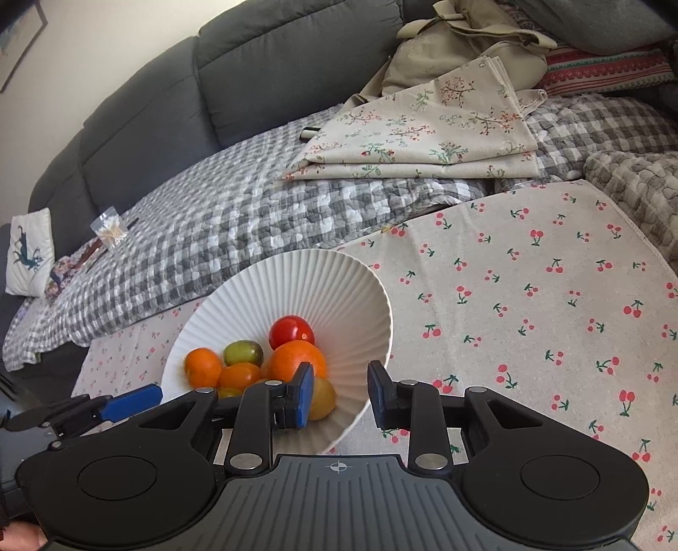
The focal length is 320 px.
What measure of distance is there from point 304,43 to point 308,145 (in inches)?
16.52

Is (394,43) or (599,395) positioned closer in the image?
(599,395)

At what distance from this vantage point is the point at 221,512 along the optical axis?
4.2cm

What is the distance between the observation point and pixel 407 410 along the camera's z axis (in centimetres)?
9.3

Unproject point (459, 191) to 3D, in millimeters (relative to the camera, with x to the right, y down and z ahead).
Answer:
(120, -102, 291)

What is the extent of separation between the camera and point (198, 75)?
26.89 inches

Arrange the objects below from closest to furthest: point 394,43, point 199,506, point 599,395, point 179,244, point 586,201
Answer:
1. point 199,506
2. point 599,395
3. point 586,201
4. point 179,244
5. point 394,43

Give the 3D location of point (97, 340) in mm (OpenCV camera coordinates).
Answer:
(-445, 87, 452)

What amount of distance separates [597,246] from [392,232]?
19.3cm

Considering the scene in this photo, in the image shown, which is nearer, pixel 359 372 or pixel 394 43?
pixel 359 372

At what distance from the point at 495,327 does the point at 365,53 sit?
668 mm

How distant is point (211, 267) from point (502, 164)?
0.356 meters

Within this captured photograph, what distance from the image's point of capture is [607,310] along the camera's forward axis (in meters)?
0.165

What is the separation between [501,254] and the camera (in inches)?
9.61

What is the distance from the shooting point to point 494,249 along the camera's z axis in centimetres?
25.0

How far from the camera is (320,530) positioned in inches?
1.56

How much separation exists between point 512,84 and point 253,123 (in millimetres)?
613

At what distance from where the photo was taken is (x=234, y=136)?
28.96 inches

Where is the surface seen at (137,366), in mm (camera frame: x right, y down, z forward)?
(-271, 99, 353)

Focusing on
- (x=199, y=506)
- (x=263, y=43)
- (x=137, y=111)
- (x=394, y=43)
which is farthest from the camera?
(x=137, y=111)

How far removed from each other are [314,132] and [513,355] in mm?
476

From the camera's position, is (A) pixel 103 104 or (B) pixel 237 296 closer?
(B) pixel 237 296

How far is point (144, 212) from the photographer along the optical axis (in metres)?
0.667
